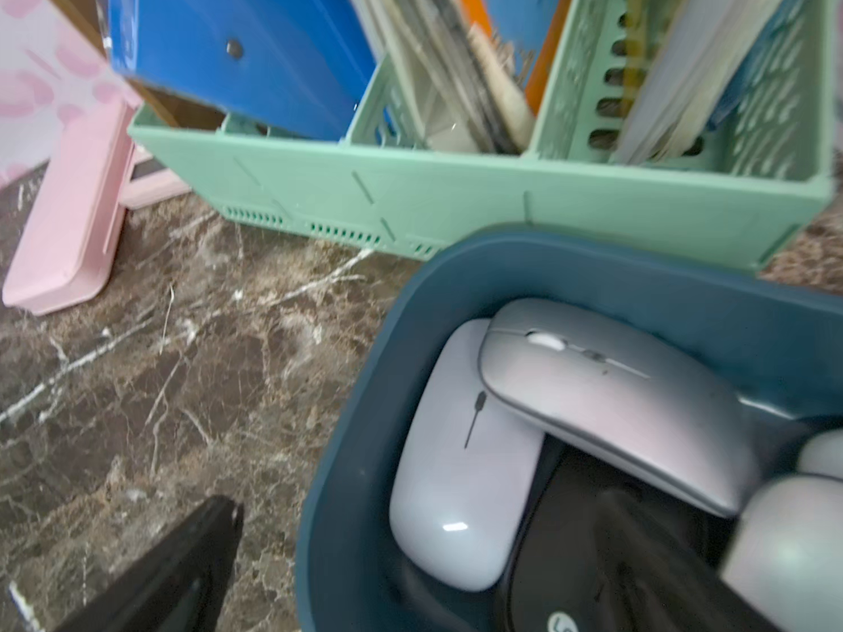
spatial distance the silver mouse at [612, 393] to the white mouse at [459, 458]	6.8 centimetres
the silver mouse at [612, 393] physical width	5.2 centimetres
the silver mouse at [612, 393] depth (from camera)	14.4 centimetres
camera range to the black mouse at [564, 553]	14.8 centimetres
